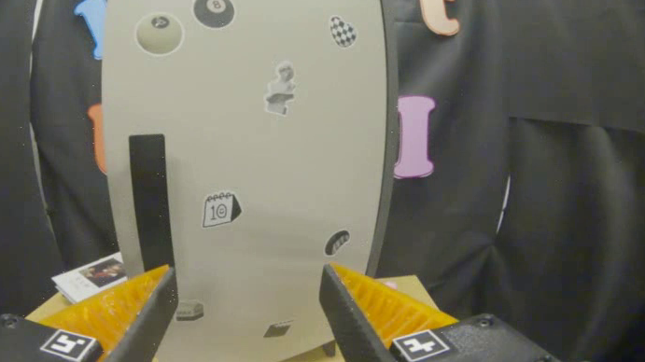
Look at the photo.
Q: Checking: how far is the point at (347, 106) from my camera right now? Use mm. A rough figure will do.
A: 372
Q: What's the distance from my viewpoint to the point at (172, 5)? Use mm. A rough figure will do.
A: 206
Q: farther from camera: the point at (338, 1) or the point at (175, 4)?
A: point at (338, 1)
Q: What is the distance between the camera and the point at (259, 3)? Use mm. A rough figure will do.
A: 263
Q: Quick one: depth of the point at (332, 161)? Use mm. A rough figure will do.
A: 377
Q: Give me the depth of the point at (301, 27). Use mm. A rough figure will do.
A: 304
